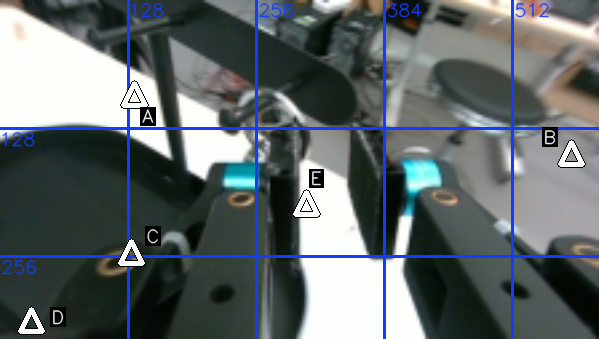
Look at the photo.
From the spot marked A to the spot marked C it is 37 centimeters.
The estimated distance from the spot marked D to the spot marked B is 242 centimeters.
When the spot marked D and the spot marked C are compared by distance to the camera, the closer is the spot marked C.
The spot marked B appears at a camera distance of 184 centimeters.
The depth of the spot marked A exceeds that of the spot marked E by 6 centimeters.
